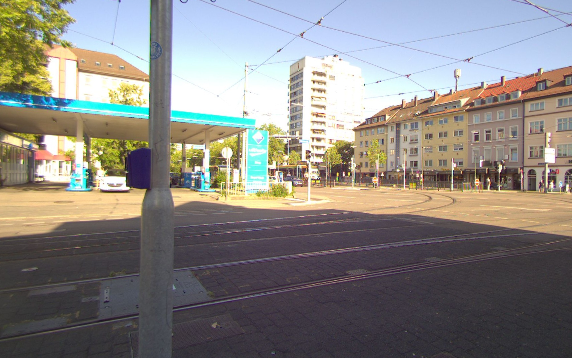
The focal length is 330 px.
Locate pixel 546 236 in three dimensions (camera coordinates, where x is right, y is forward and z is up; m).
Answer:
(6.14, 7.52, -1.30)

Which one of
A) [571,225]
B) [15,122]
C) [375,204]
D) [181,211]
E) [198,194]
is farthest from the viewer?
[15,122]

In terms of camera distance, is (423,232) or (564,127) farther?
(564,127)

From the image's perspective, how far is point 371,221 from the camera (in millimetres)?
9492

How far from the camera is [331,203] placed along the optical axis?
15828mm

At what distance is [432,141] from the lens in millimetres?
68262

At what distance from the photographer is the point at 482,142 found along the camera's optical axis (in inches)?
2315

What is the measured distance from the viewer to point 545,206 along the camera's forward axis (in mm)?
14823

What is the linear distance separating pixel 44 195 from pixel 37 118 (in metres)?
10.1

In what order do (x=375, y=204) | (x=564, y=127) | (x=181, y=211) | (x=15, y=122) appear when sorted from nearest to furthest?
(x=181, y=211) < (x=375, y=204) < (x=15, y=122) < (x=564, y=127)

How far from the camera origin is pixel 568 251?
5.95m

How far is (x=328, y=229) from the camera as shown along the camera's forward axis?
8188 mm

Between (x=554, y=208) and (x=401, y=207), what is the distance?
7055 millimetres

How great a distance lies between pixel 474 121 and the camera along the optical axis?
6002cm

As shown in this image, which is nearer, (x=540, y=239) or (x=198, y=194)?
(x=540, y=239)

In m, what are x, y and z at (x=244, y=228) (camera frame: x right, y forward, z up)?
(-1.02, 8.18, -1.15)

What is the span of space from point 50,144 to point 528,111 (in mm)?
73645

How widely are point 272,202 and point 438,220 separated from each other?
8.83 metres

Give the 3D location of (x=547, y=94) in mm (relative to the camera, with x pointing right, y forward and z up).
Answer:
(40807, 49518, 12630)

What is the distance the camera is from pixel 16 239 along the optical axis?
6.72m

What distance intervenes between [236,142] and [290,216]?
24680 millimetres

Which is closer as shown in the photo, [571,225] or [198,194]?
[571,225]

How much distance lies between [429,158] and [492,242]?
222 feet
